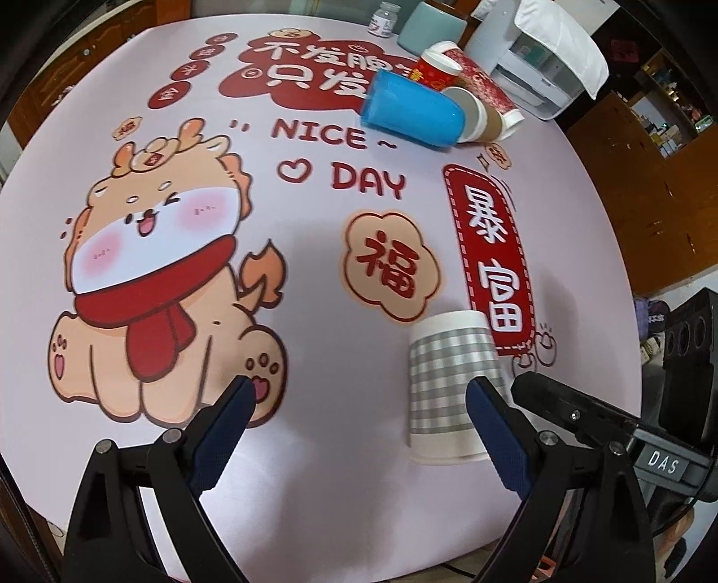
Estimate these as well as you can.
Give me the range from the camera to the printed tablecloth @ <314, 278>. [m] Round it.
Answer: 0.19 m.
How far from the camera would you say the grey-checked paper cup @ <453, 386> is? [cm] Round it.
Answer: 15 cm.
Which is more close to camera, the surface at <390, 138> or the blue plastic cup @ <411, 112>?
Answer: The blue plastic cup @ <411, 112>.
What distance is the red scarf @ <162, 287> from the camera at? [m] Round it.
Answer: 0.16 m.
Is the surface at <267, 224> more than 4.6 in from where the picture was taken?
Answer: Yep.
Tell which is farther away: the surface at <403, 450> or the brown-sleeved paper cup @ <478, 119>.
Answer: The brown-sleeved paper cup @ <478, 119>.
